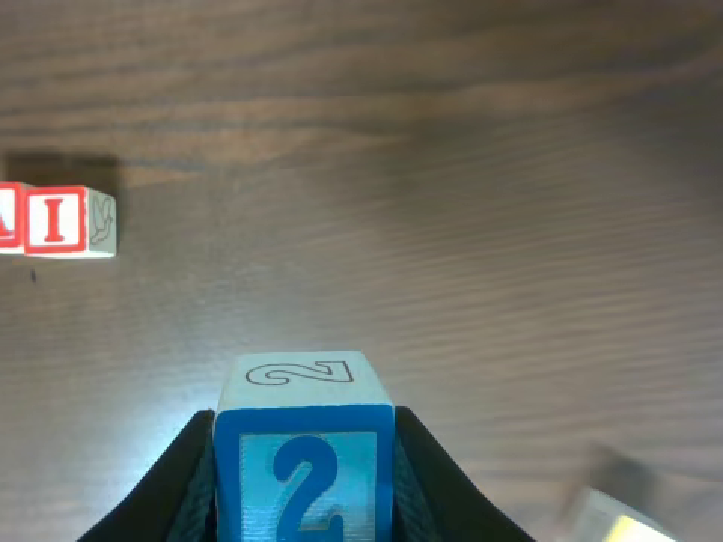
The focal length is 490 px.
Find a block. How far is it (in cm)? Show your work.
Location: (306, 413)
Edge pixels: (214, 446), (392, 446)
Size in the image = 392 − 214 = 178 px
True size ≈ 2.9 cm
Distance from the camera = focal length × true size / size in the image = 490 × 2.9 / 178 = 8.0 cm
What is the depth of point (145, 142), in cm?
24.1
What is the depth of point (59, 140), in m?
0.244
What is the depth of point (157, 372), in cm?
23.7
